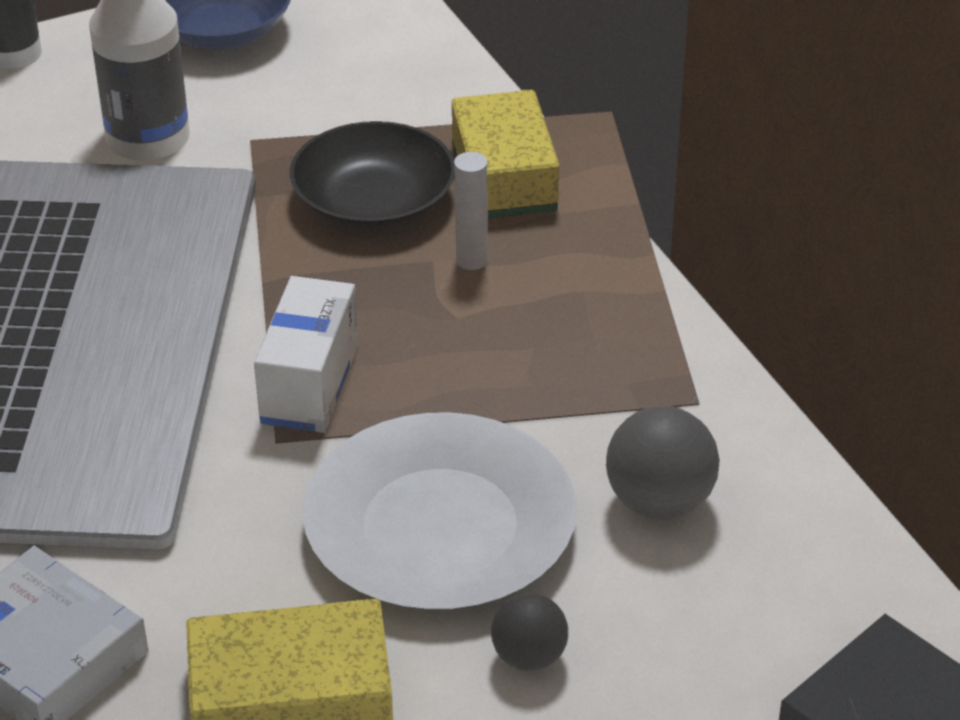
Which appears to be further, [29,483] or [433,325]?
[433,325]

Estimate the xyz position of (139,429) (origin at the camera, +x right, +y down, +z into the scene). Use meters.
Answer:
(-0.208, 0.042, 1.321)

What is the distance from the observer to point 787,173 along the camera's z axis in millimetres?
1916

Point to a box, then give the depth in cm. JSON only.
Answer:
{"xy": [306, 354], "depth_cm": 131.2}

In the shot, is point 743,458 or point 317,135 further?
point 317,135

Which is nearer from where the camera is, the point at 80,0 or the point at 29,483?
the point at 29,483

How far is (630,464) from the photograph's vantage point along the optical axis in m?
1.243

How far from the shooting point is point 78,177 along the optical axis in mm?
1512

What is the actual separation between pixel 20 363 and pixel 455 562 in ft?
1.053

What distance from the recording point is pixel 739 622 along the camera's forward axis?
122.1cm

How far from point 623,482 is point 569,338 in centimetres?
17.5

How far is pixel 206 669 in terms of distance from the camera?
45.35 inches

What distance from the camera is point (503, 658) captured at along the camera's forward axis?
3.869 feet

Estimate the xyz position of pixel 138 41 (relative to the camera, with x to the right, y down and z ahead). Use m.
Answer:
(-0.235, -0.219, 1.485)

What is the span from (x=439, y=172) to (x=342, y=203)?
2.82 inches

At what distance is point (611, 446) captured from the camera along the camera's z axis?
49.63 inches

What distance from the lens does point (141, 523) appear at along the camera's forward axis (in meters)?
1.261

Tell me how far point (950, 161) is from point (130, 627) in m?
0.799
